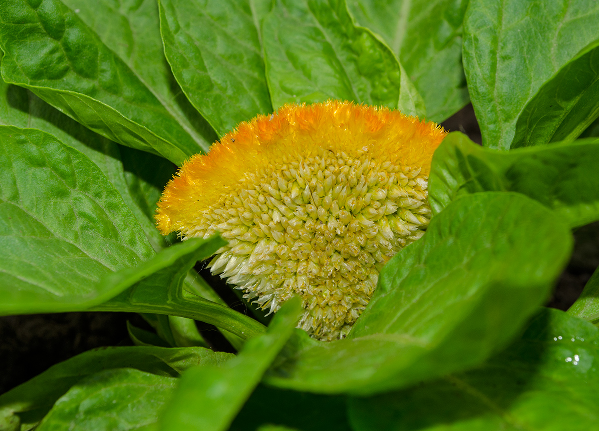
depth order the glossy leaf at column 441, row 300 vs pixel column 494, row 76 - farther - Pixel column 494, row 76
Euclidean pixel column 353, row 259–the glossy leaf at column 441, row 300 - 1.8 inches
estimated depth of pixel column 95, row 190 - 8.6 inches
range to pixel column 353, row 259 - 7.8 inches
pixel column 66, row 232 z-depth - 7.9 inches
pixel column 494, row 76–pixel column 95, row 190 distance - 4.8 inches
